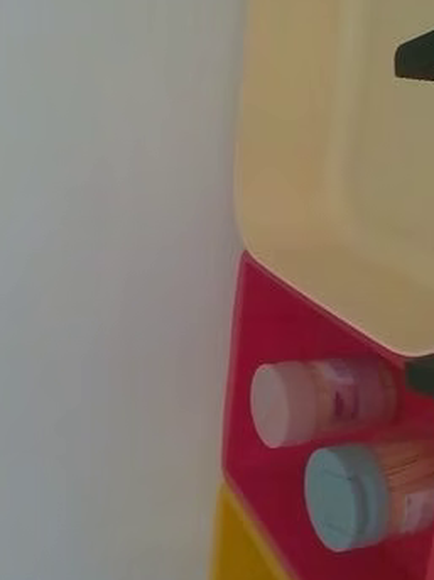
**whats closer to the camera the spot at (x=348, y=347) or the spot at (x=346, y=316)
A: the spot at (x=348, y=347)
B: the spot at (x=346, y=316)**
B

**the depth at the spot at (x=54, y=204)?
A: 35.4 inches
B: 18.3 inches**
B

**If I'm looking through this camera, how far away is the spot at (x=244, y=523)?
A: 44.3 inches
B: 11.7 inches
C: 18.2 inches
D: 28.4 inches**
C

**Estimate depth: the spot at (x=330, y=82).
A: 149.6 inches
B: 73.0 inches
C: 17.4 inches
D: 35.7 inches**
C

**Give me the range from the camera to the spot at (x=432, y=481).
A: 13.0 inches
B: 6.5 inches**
A

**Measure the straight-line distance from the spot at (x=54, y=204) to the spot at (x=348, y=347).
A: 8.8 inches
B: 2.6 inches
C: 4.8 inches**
A

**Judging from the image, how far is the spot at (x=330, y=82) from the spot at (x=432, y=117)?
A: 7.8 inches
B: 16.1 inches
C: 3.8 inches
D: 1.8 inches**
C

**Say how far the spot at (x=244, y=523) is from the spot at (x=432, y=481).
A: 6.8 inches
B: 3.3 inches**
A

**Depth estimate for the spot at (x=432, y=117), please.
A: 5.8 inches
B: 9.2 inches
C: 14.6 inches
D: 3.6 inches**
C

